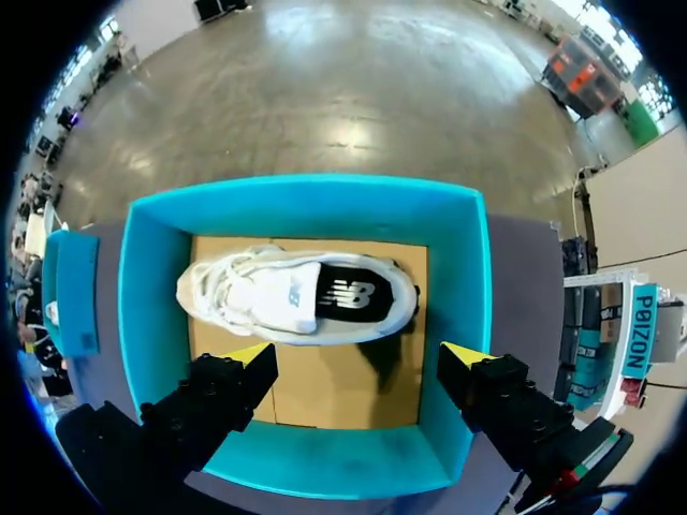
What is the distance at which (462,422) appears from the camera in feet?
0.52

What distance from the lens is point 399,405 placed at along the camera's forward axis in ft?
0.88

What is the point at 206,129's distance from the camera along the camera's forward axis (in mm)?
1167

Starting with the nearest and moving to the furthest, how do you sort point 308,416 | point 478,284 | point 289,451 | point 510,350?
point 478,284, point 289,451, point 308,416, point 510,350

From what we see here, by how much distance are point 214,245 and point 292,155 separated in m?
1.07

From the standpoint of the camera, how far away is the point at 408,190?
17.1 cm

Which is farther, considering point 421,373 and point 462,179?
point 462,179

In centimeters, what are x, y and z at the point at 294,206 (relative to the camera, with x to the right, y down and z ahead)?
(-6.0, -5.4, 20.1)

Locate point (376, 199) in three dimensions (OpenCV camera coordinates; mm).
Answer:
(15, -55, 187)

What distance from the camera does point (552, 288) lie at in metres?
0.31

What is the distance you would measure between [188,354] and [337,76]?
1872 millimetres

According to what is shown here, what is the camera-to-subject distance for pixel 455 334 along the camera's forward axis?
0.664 ft

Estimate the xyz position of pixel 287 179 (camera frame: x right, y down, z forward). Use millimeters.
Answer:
(-56, -66, 162)

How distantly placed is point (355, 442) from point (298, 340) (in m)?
0.18

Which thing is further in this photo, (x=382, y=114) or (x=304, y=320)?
(x=382, y=114)

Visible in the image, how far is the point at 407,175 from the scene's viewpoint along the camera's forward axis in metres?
1.17

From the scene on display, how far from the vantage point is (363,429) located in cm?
26.1

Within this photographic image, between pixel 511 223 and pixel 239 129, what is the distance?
160.3 centimetres

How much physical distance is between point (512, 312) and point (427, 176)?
41.88 inches

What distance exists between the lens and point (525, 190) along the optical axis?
122.5 centimetres

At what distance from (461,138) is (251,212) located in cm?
152.7

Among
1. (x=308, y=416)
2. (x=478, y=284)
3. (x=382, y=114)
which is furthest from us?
(x=382, y=114)

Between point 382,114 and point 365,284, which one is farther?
point 382,114
